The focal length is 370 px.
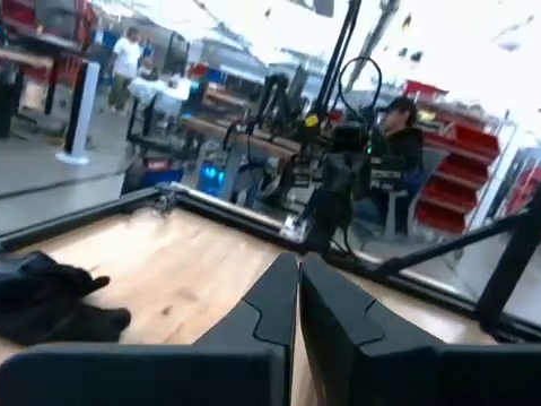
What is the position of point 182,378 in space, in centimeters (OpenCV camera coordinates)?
(-0.9, 1.7, 3.5)

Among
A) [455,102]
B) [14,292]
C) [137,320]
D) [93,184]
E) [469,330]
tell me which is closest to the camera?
[14,292]

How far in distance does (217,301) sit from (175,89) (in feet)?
10.39

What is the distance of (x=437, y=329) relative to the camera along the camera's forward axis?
24.62 inches

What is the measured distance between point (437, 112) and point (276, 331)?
3897 mm

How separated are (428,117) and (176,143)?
2.31m

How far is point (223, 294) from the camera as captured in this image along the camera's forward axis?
0.52 metres

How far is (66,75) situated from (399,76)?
3273 millimetres

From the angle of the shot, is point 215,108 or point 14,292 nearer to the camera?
point 14,292

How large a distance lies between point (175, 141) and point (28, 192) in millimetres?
1156

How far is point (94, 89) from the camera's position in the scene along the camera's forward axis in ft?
11.09

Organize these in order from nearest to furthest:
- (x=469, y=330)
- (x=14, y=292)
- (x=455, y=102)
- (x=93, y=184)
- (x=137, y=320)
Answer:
1. (x=14, y=292)
2. (x=137, y=320)
3. (x=469, y=330)
4. (x=93, y=184)
5. (x=455, y=102)

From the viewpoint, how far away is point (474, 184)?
3137 mm

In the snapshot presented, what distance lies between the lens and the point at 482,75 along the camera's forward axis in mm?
3403

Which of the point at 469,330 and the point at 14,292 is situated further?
the point at 469,330

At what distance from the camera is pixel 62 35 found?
3538mm

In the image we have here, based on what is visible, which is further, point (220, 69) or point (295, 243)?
point (220, 69)

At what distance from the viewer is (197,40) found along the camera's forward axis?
3.60m

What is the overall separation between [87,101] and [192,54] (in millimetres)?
1098

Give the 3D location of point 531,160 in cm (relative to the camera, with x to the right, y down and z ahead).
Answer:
(223.8, -36.8, 313.9)

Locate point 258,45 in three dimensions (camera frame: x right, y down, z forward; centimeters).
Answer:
(-12.0, -150.0, 350.0)

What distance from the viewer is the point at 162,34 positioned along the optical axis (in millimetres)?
3627

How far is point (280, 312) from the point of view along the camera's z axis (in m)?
0.07
